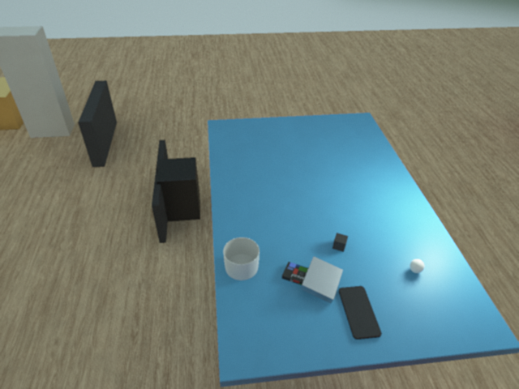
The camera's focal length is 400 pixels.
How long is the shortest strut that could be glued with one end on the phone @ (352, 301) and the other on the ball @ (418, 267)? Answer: 156 mm
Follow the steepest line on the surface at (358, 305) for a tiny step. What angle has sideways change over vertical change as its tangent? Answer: 90°
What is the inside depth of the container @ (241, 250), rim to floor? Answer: 69 mm
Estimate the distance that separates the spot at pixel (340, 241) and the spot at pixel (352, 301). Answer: 192 mm
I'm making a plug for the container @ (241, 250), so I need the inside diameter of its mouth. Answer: 98 mm
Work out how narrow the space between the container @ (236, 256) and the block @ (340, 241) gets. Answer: 234 mm
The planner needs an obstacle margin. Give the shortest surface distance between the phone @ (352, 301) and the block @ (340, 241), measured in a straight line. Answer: 130 mm
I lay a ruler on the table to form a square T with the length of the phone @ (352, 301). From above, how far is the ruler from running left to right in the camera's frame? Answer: 8°
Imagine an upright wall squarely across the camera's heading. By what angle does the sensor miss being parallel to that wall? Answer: 41°
